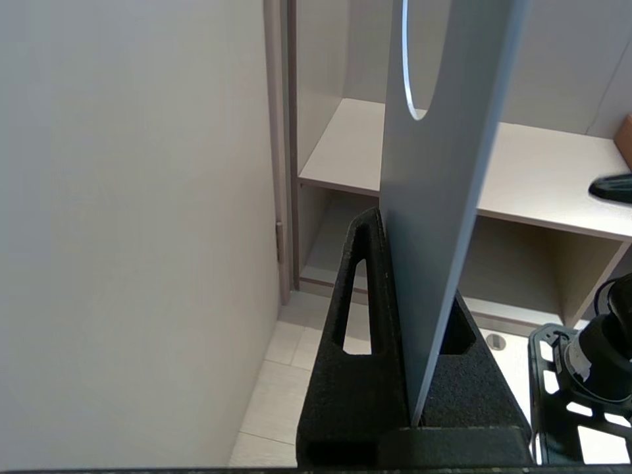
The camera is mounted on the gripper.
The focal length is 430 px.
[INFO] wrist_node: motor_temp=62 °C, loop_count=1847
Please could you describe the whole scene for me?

A flat grey panel with a rounded cut-out stands upright by a black gripper in the foreground. Behind it is a pale, open cabinet-like unit above a light tiled floor, with a plain pale surface filling the left side. Some black equipment is partly visible at the right edge.

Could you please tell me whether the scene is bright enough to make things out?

Yes, the scene is lit well enough to make out the main surfaces and objects clearly.

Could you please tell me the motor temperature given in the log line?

62 °C

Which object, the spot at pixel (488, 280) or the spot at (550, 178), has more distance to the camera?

the spot at pixel (488, 280)

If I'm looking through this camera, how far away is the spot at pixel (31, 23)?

12.5 inches

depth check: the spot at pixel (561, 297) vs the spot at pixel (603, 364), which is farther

the spot at pixel (561, 297)

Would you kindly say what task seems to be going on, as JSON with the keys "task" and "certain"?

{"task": "possibly holding or moving a flat grey panel with a black gripper", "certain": false}

